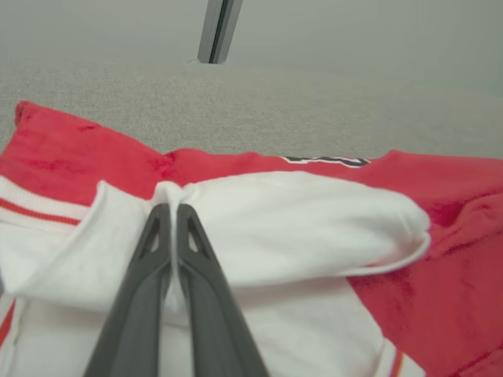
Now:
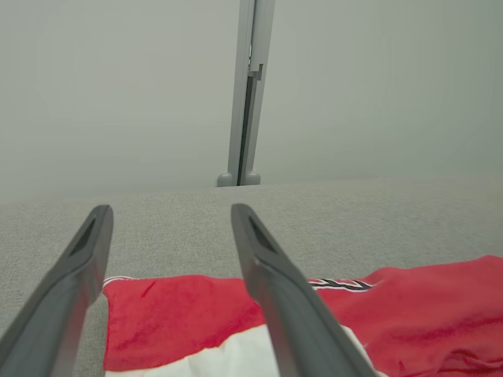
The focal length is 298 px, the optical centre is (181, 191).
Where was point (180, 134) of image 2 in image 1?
out of view
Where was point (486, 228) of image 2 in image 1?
[487, 141]
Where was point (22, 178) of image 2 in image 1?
out of view
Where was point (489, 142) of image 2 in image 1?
[470, 66]
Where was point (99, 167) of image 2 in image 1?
[35, 31]
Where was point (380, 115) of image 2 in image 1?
[378, 13]
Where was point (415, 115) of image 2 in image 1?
[413, 20]
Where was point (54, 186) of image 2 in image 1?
out of view
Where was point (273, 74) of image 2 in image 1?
out of view
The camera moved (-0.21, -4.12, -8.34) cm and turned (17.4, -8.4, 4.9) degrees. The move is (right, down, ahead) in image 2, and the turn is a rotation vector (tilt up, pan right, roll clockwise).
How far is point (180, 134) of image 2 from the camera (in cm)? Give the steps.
Same point in image 1: out of view, so can't triangulate
Depth: about 73.3 cm
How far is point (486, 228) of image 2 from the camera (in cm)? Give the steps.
Same point in image 1: (487, 141)
Lens distortion: too large to triangulate
Depth: about 33.9 cm
